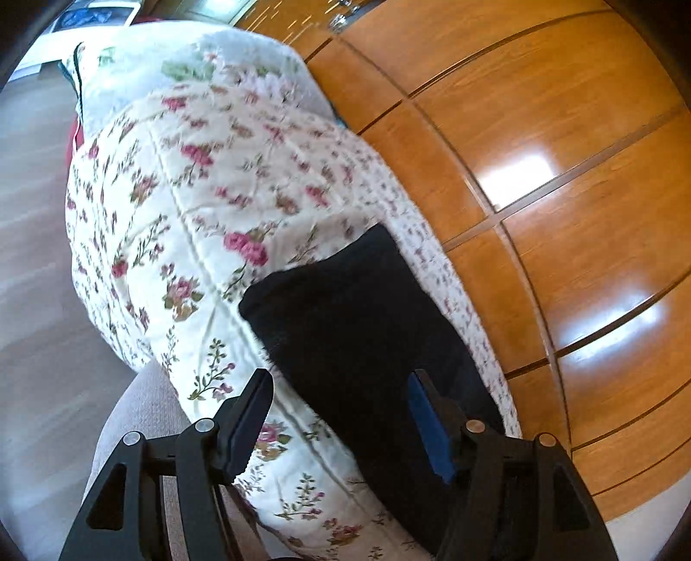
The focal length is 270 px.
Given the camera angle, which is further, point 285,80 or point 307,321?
point 285,80

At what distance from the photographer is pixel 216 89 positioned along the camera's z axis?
0.210 meters

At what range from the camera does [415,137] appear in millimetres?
550

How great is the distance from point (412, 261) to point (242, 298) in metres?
0.316

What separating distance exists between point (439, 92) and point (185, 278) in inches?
27.14

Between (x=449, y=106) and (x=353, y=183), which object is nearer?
(x=353, y=183)

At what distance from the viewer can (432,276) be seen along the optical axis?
0.443 meters

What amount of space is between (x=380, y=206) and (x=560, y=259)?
445 millimetres

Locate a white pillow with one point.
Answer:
(143, 61)

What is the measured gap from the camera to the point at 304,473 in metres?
0.129

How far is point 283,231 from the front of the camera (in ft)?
0.597

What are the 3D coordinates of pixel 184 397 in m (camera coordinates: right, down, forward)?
(-0.092, 0.060, 0.128)

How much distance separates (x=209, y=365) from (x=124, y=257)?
0.350 feet

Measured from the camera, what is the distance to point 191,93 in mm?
182

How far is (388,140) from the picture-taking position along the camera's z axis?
0.585 metres

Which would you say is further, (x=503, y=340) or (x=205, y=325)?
(x=503, y=340)

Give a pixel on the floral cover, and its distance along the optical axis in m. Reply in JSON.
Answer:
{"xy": [186, 207], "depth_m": 0.146}

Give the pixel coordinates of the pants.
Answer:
(359,328)

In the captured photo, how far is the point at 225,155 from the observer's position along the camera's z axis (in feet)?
0.596

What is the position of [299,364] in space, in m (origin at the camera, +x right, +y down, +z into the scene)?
(-0.023, 0.040, 0.150)
